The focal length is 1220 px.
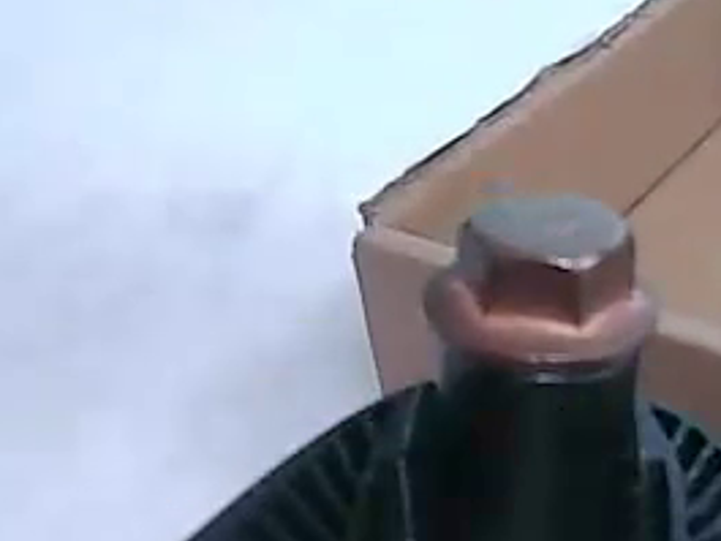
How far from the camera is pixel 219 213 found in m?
0.270

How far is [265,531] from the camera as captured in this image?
4.17 inches

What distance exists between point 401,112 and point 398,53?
1.32 inches

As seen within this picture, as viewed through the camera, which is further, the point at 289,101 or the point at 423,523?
the point at 289,101

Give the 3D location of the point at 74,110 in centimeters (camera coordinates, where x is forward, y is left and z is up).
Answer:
(31.5, 6.8, 3.9)

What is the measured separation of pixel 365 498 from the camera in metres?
0.109

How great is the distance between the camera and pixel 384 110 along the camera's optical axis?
301 millimetres

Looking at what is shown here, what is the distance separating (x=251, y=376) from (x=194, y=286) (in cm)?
3.2

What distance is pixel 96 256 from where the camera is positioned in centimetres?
26.1

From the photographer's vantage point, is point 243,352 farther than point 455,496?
Yes

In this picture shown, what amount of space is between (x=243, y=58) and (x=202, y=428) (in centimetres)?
14.2

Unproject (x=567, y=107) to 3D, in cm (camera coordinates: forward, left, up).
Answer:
(21.9, -3.7, 3.0)

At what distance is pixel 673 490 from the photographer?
106 mm

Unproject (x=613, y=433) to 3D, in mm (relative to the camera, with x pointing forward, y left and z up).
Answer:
(113, -23, -15)

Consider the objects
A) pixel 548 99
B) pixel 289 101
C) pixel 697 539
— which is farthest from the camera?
pixel 289 101

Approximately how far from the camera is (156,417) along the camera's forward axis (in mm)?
220

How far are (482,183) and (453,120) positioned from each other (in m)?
0.093

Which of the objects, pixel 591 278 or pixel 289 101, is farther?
pixel 289 101

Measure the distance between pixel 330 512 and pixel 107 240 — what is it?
0.551 feet

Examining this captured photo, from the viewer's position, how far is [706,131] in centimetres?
27.1

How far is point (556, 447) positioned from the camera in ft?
0.365

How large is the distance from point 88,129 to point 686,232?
0.478ft

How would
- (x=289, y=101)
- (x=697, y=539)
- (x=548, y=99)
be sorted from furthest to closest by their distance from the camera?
(x=289, y=101) → (x=548, y=99) → (x=697, y=539)
